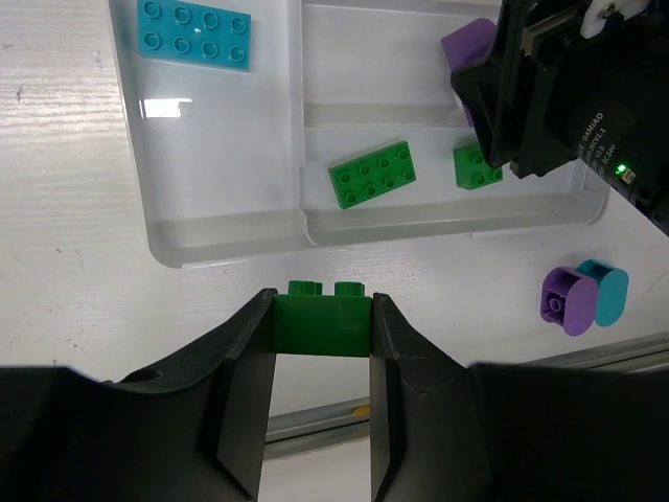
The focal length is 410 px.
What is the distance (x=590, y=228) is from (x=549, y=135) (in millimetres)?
264

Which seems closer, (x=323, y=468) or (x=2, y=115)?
(x=2, y=115)

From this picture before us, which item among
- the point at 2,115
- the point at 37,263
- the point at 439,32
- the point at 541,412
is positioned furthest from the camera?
the point at 439,32

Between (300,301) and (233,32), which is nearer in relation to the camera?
(300,301)

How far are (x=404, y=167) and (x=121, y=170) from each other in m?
0.200

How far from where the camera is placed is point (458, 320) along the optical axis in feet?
1.302

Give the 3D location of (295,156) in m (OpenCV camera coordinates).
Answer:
(-0.029, -0.071, 0.298)

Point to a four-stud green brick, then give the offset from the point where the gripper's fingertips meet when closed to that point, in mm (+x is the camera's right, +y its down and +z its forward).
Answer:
[473, 169], offset (115, -83, 173)

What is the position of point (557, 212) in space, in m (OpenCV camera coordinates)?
(0.208, -0.039, 0.380)

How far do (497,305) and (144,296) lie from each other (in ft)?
1.047

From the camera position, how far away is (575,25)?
156 mm

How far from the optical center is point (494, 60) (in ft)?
0.668

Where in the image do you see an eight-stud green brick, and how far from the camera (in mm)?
[374, 175], 309 mm

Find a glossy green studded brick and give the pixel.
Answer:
[321, 328]

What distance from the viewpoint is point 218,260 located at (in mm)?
271

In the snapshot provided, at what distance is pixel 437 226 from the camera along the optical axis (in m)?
0.349

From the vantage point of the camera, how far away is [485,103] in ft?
0.772

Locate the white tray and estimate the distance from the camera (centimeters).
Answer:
[225,238], 30.3 centimeters

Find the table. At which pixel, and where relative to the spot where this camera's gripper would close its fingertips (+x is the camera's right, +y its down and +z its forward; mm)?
(63,261), offset (-180, -12, 129)

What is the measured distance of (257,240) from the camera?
31.1 centimetres

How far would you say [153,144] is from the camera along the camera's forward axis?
269 mm
